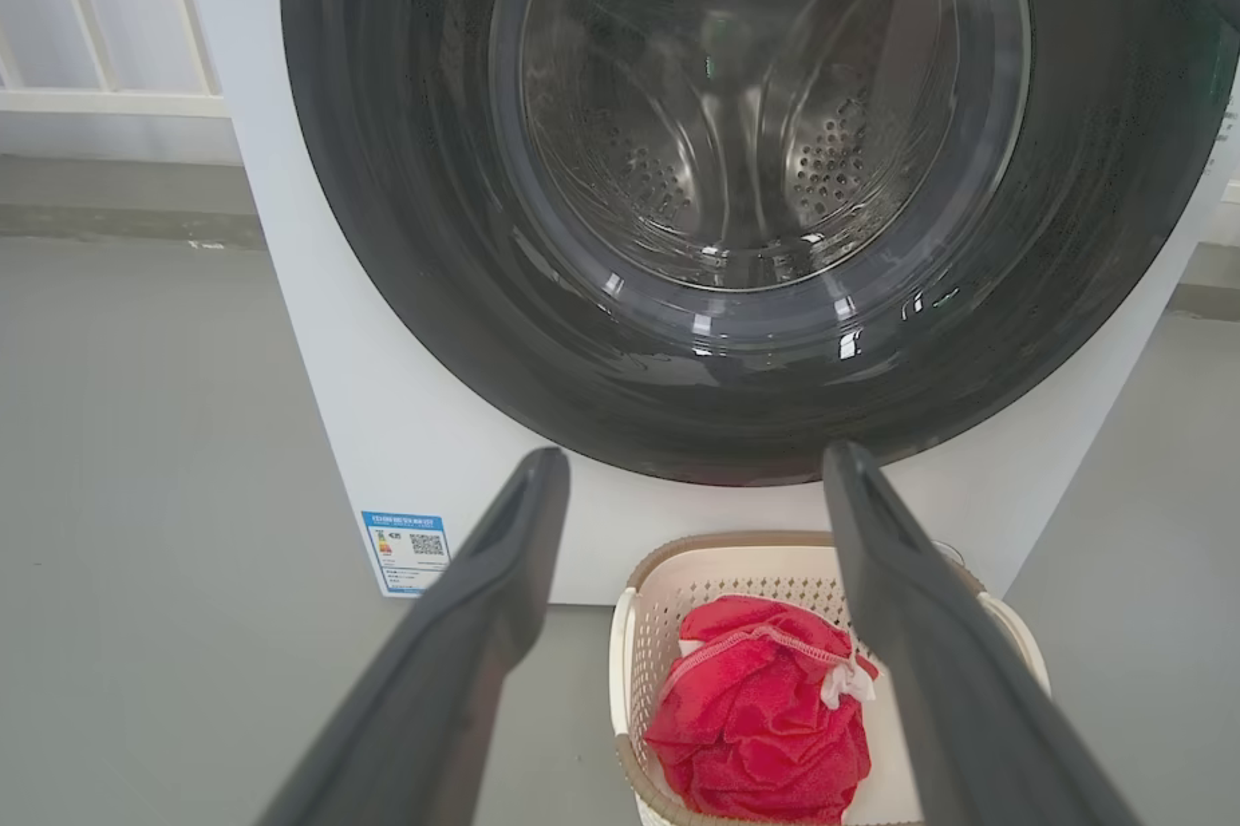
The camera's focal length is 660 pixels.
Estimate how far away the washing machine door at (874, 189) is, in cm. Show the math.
True size ≈ 46.0 cm
Endpoints: (323, 189), (1192, 189)
Size in the image = 1192 − 323 = 869 px
Distance = focal length × true size / size in the image = 660 × 46.0 / 869 = 34.9 cm
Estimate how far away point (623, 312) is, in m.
0.440
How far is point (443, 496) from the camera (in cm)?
52.3
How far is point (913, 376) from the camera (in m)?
0.420
